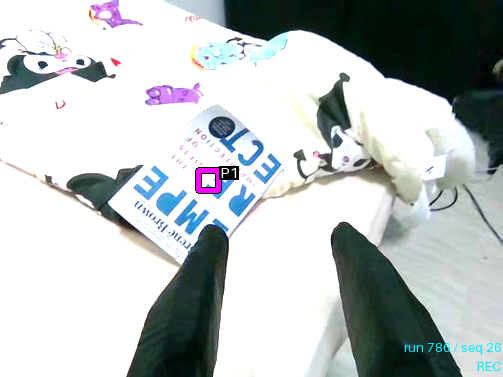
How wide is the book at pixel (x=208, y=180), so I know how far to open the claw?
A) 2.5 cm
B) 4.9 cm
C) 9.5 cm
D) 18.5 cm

D

